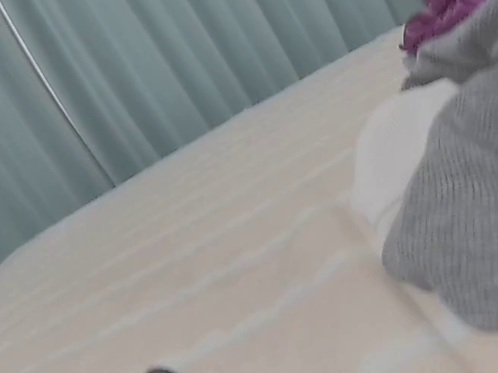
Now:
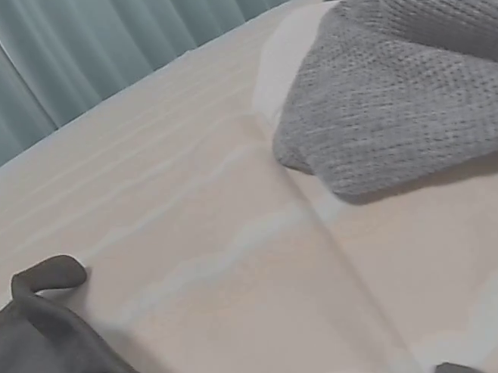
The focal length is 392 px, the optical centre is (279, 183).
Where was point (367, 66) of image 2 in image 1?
[494, 192]
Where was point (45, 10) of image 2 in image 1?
[100, 66]
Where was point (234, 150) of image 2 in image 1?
[336, 252]
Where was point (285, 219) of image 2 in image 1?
[417, 351]
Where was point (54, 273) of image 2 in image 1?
out of view
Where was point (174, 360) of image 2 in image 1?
out of view
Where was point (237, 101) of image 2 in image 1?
[321, 185]
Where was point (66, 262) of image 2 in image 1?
out of view
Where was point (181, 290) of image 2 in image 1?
out of view
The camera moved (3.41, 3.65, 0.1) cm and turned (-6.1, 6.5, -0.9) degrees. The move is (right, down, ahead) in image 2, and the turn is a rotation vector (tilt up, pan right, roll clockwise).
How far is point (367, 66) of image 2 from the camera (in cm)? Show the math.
In image 1: (494, 192)
Lens distortion: too large to triangulate
Depth by eye ≈ 15.6 cm
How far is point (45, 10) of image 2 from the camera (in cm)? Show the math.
In image 1: (100, 66)
Lens distortion: too large to triangulate
Depth by eye ≈ 115.7 cm
